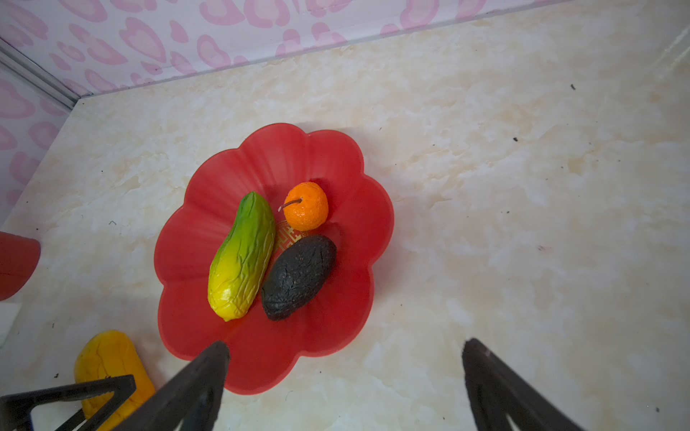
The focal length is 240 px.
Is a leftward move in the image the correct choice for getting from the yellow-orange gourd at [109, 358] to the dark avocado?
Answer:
no
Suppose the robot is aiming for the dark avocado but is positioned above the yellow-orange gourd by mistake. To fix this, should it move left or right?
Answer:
right
